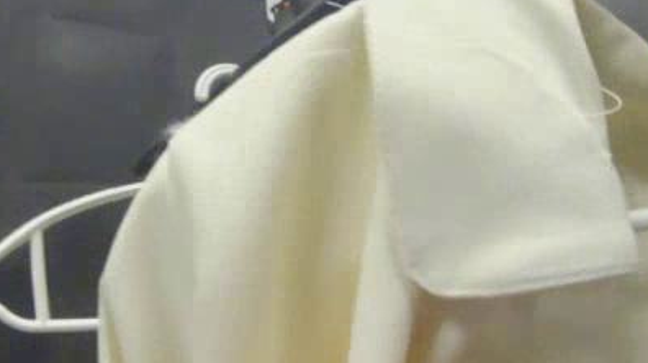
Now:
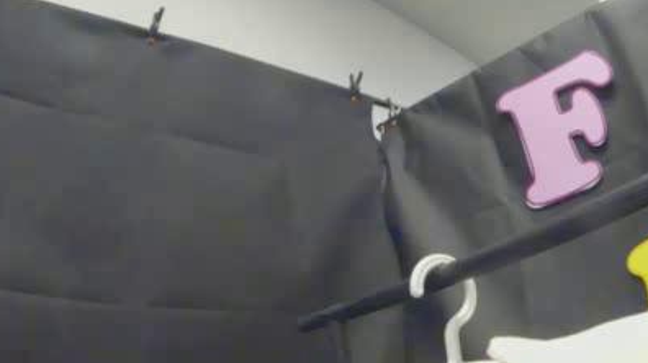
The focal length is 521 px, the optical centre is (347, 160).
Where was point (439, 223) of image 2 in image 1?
hidden
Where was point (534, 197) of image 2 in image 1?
hidden
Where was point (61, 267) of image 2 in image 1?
out of view
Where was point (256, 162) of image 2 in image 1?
[136, 43]
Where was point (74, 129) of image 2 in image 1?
out of view
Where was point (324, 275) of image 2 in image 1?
hidden
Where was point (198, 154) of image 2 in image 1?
[79, 37]
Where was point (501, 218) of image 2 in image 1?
hidden
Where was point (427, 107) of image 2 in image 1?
out of view
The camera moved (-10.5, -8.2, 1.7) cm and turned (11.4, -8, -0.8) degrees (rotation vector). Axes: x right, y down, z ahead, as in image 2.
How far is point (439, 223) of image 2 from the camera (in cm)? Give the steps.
Match in image 1: hidden, so can't triangulate
Estimated depth ≈ 120.4 cm
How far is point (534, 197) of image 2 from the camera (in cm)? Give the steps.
Match in image 1: hidden, so can't triangulate
Estimated depth ≈ 104.3 cm
